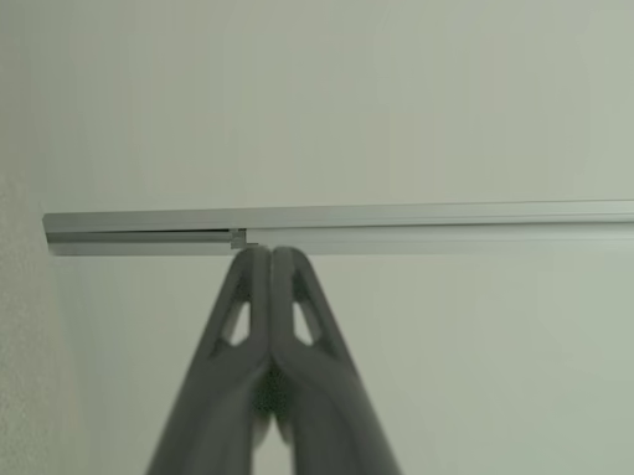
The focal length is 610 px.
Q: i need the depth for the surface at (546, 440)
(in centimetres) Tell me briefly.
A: The surface at (546, 440) has a depth from the camera of 89.5 cm.
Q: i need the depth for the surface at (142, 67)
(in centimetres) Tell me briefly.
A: The surface at (142, 67) has a depth from the camera of 66.3 cm.
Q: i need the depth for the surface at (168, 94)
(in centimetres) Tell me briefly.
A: The surface at (168, 94) has a depth from the camera of 68.0 cm.
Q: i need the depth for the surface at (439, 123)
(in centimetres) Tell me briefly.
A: The surface at (439, 123) has a depth from the camera of 71.7 cm.
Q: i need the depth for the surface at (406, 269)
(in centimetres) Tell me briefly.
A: The surface at (406, 269) has a depth from the camera of 80.9 cm.
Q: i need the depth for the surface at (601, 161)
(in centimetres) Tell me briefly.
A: The surface at (601, 161) has a depth from the camera of 75.0 cm.
